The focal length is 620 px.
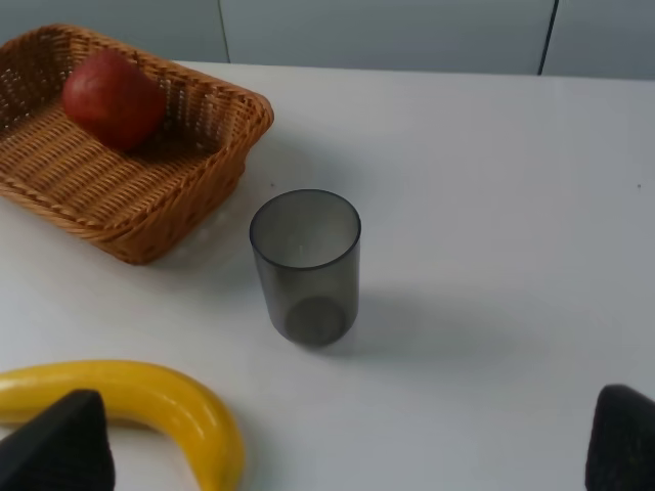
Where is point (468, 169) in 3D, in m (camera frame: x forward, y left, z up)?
(0.558, -0.123, 0.070)

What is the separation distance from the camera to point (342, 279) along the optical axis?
37.6 centimetres

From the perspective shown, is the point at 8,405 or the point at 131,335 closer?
the point at 8,405

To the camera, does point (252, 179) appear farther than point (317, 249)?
Yes

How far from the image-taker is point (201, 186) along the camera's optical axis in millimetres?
463

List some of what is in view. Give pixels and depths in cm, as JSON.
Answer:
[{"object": "apple", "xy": [110, 100], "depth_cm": 50.8}]

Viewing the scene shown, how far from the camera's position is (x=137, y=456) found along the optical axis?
0.38m

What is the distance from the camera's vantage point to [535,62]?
0.72 meters

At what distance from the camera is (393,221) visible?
0.52 meters

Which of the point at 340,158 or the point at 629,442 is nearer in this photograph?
the point at 629,442

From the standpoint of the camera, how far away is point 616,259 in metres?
0.49

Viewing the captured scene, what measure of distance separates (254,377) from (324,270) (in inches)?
4.19

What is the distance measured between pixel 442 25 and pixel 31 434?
27.45 inches

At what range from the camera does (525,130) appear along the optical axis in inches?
23.41

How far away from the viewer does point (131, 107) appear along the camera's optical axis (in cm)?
52.0

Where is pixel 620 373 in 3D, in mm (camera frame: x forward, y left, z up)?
(419, -193, -84)

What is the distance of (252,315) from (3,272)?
194 mm

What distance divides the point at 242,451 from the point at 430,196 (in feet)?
0.89
